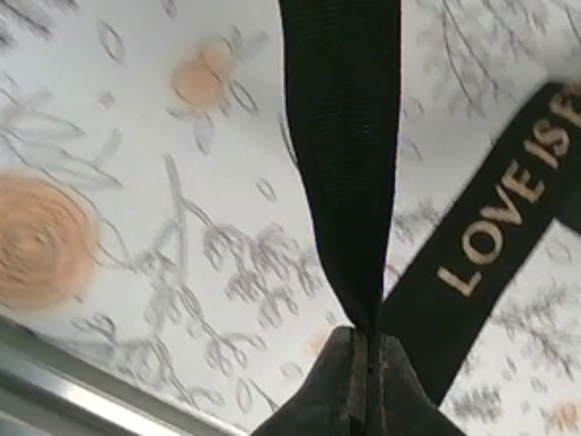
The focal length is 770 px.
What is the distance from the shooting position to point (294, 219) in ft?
0.753

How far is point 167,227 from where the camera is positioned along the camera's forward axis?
0.224 meters

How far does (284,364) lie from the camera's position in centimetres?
24.5

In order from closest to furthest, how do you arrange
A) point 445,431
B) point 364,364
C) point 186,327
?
point 445,431 < point 364,364 < point 186,327

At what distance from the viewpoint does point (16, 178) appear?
0.213 m

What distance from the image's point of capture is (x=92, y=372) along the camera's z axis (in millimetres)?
235

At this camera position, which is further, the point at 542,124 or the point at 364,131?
the point at 542,124

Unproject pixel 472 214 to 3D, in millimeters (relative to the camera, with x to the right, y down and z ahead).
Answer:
(47, -1, 196)

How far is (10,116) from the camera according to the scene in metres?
0.208

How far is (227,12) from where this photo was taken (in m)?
0.208

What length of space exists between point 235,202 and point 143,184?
2.6 centimetres

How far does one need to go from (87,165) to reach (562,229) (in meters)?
0.149

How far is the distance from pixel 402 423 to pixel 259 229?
0.139 meters

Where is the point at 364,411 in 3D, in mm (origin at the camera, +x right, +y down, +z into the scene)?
(10, 25, 99)

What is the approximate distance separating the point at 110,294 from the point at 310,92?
0.372ft

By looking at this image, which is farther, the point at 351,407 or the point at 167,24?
the point at 167,24

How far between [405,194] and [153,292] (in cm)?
8.1

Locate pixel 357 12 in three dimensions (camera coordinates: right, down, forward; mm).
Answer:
(12, -36, 137)

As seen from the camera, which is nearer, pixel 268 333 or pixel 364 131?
pixel 364 131

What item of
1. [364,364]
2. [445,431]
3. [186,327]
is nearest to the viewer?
[445,431]

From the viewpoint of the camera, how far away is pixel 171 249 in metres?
0.226

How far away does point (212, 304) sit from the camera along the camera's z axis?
23.4cm

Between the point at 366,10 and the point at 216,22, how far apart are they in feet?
0.259
